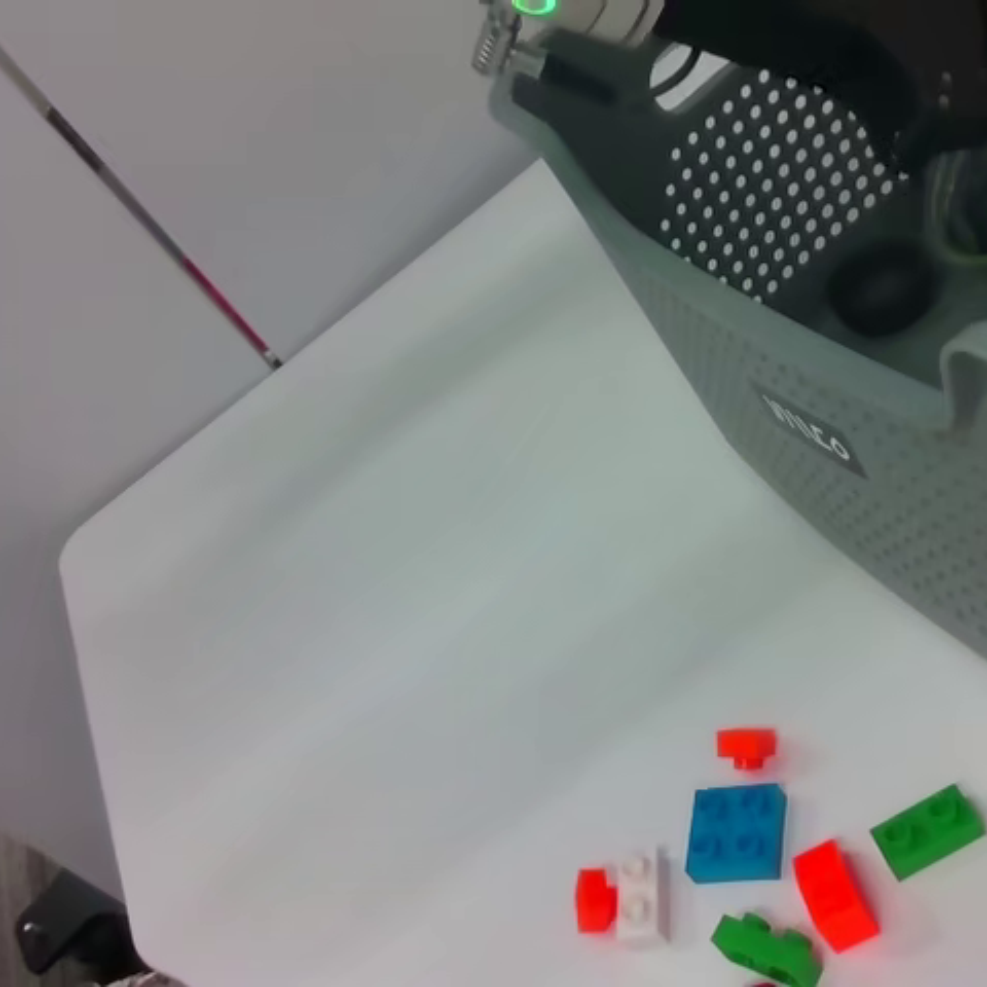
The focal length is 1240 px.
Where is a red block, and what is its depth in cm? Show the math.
Location: (839, 914)
Opposite edges: (810, 850), (856, 944)
Span in the image = √((856 - 810)² + (944 - 850)²) = 105 px
True span ≈ 3.1 cm
Depth = focal length × true span / span in the image = 1240 × 3.1 / 105 = 36.6 cm
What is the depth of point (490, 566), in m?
0.593
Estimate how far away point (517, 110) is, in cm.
43.9
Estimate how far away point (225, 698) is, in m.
0.632
